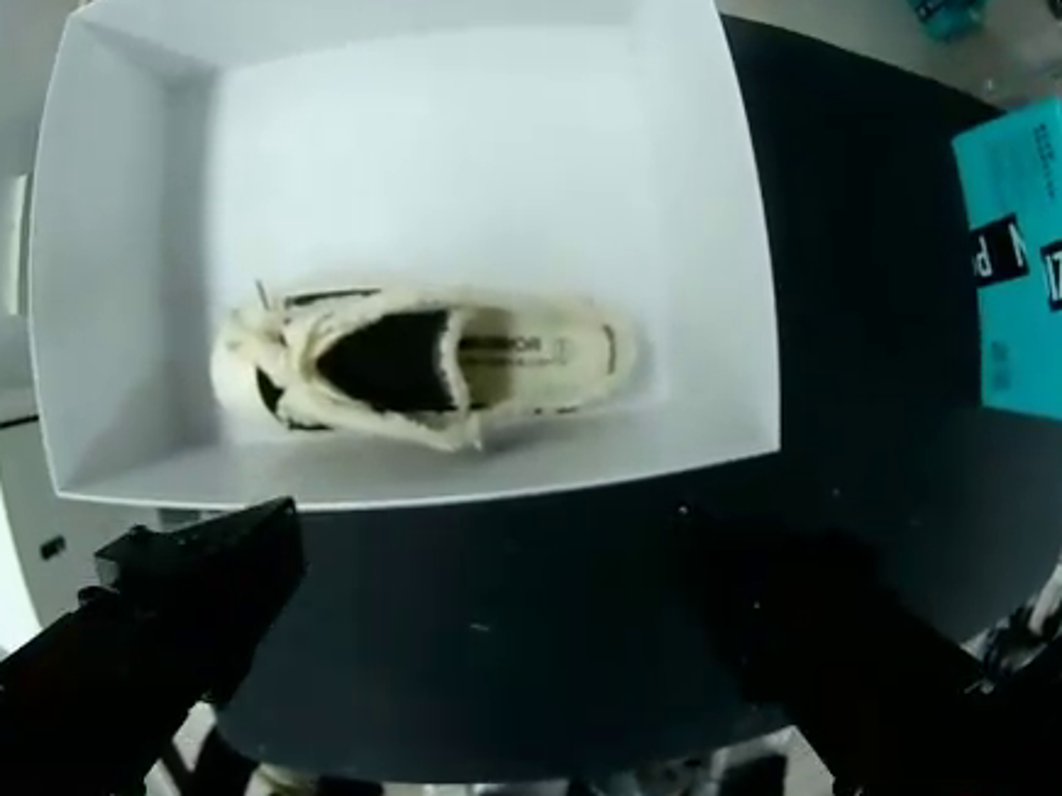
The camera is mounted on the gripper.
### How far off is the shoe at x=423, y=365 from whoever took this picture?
It's roughly 27.7 cm from the lens.

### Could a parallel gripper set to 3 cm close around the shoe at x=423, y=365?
No.

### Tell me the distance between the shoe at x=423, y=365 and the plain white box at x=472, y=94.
Estimated: 19.7 cm.

